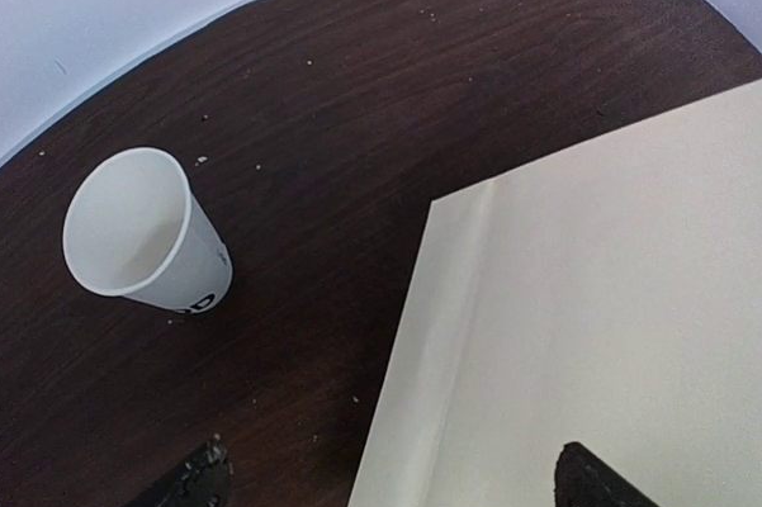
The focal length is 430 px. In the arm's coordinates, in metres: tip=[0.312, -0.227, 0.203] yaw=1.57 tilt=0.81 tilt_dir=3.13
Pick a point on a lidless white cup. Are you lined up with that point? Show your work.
Lidless white cup: at (143, 232)
Where the gripper would land if lowered vertically: (391, 436)
Offset right in the image ≈ -0.174 m
Offset up in the image ≈ 0.126 m
Image right, in the arm's axes = (cos(yaw), sin(yaw)) = (cos(1.57), sin(1.57)) = (0.001, 1.000)
Image up, in the arm's axes = (-sin(yaw), cos(yaw)) = (-1.000, 0.001)
Move = offset right · image right + offset up · image up = -0.174 · (0.001, 1.000) + 0.126 · (-1.000, 0.001) = (-0.126, -0.174) m
Target = tip + move = (0.312, -0.227) + (-0.126, -0.174) = (0.186, -0.401) m
Length of the move = √((-0.126)² + (-0.174)²) = 0.215 m
Lined up (within 0.02 m)? 0.215 ≥ 0.02, so no
